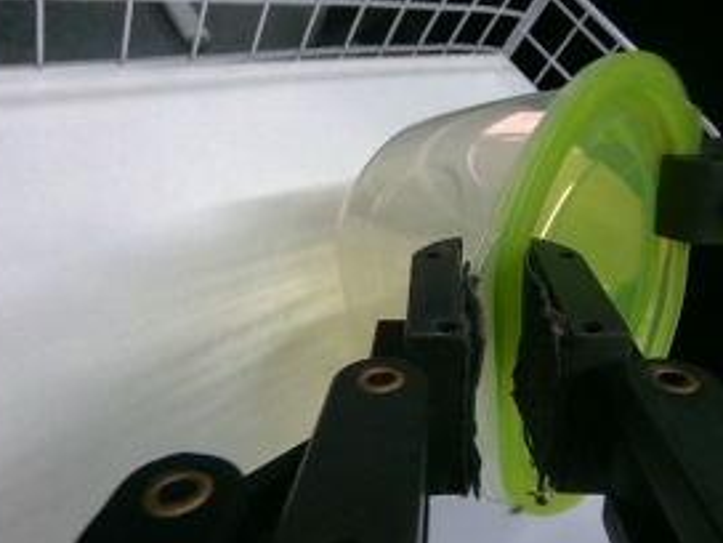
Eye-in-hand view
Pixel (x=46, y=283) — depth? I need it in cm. 15.0 cm
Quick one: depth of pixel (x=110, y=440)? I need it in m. 0.134 m
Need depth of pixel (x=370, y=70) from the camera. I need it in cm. 27.0 cm
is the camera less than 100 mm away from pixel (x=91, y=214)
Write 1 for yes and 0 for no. 0
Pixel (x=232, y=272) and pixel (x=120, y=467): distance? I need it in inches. 2.4 in
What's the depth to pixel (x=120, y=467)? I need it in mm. 132 mm
